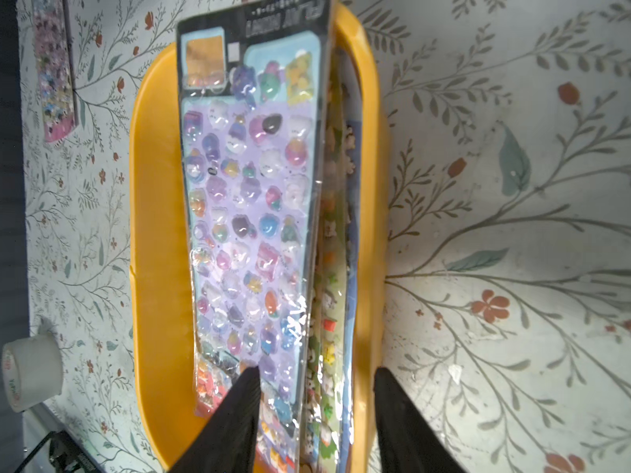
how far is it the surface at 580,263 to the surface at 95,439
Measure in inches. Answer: ~22.2 in.
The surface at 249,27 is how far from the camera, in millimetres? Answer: ~115 mm.
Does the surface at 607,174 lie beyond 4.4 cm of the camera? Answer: Yes.
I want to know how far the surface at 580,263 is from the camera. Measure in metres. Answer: ~0.116 m.
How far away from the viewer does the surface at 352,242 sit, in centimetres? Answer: ~13.6 cm.
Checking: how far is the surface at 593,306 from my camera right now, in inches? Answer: ~4.5 in.
